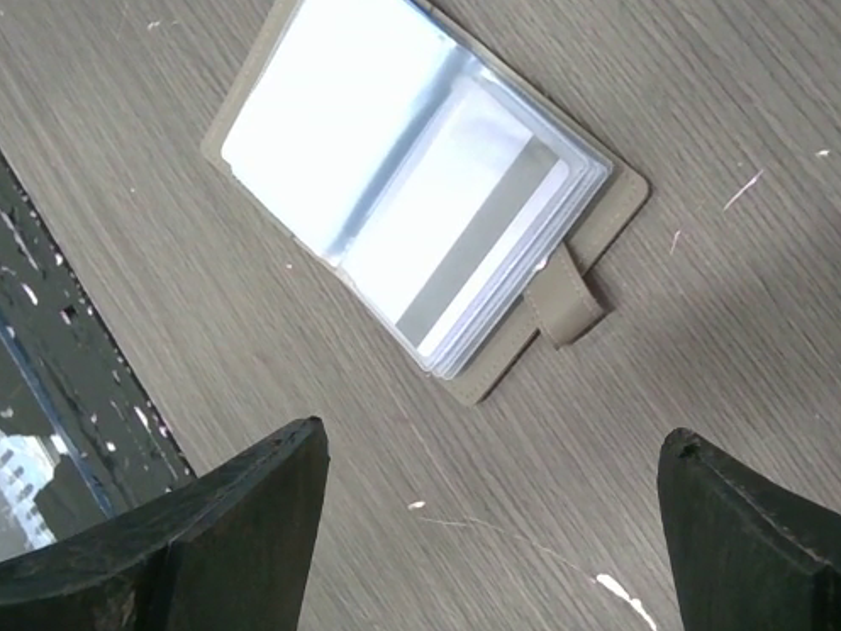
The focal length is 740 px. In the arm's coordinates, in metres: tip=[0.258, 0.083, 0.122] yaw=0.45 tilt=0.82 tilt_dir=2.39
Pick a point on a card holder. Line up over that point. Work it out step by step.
Card holder: at (558, 311)
Where the gripper would land: (611, 370)
Gap right in the picture: about -0.015 m
Gap up in the picture: about 0.021 m
Picture right, in the arm's axes = (cos(yaw), sin(yaw)) = (cos(0.45), sin(0.45)) = (0.900, 0.435)
Picture up, in the arm's axes = (-sin(yaw), cos(yaw)) = (-0.435, 0.900)
Move = gap right * picture right + gap up * picture up = -0.015 * (0.900, 0.435) + 0.021 * (-0.435, 0.900) = (-0.023, 0.012) m
New position = tip + move = (0.258, 0.083) + (-0.023, 0.012) = (0.235, 0.095) m
Distance to move = sqrt((-0.023)^2 + 0.012^2) = 0.026 m
Lined up to begin with (within 0.02 m)? 0.026 >= 0.02, so no
